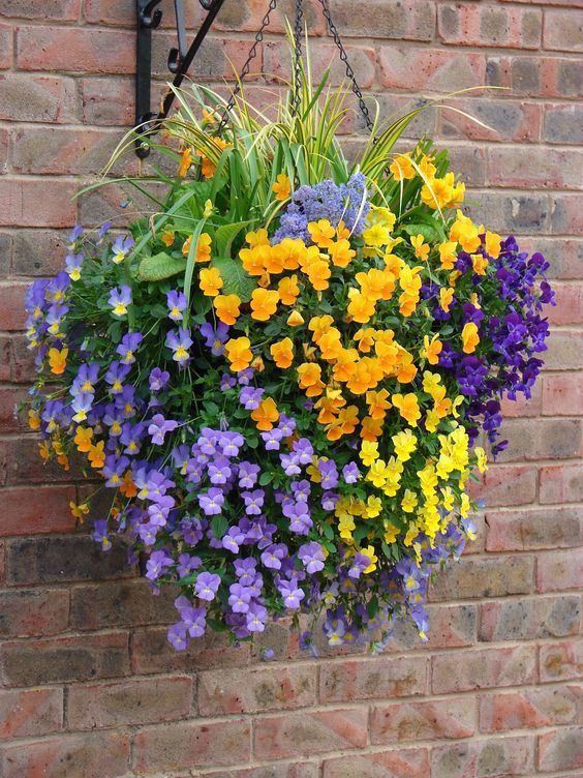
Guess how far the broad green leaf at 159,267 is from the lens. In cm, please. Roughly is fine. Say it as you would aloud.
two hundred seven centimetres
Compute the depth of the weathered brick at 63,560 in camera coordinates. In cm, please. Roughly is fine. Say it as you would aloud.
two hundred fifty-one centimetres
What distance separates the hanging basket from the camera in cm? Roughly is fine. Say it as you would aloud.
two hundred six centimetres
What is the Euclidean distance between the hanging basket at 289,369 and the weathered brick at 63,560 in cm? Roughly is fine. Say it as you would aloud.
sixty-seven centimetres
